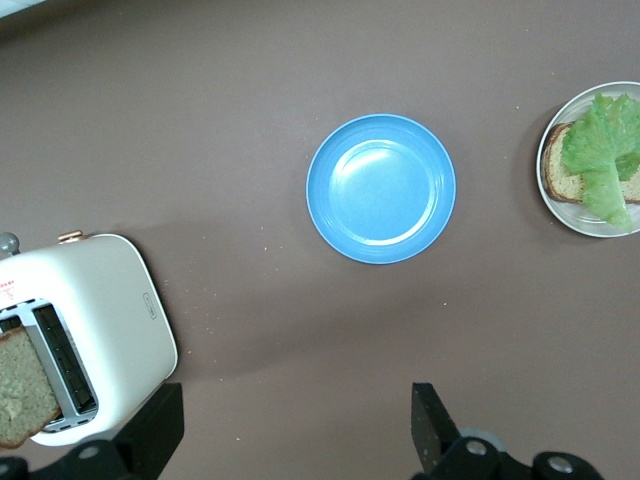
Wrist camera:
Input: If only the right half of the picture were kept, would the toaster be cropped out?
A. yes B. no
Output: A. yes
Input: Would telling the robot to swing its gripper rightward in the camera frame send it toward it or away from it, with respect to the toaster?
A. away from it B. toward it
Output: A. away from it
